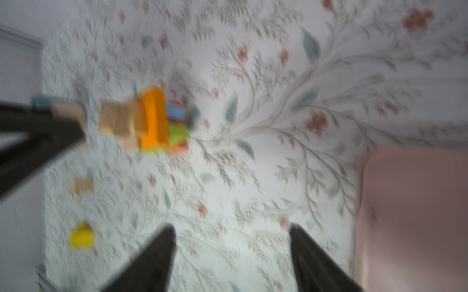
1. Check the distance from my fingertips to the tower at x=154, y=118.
0.129 metres
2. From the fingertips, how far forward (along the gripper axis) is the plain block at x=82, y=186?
0.214 metres
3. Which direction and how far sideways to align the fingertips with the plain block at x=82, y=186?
0.320 metres left
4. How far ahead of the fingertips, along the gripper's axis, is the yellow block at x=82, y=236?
0.170 metres
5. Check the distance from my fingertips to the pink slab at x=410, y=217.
0.104 metres
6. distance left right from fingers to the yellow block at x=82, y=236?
0.322 metres left
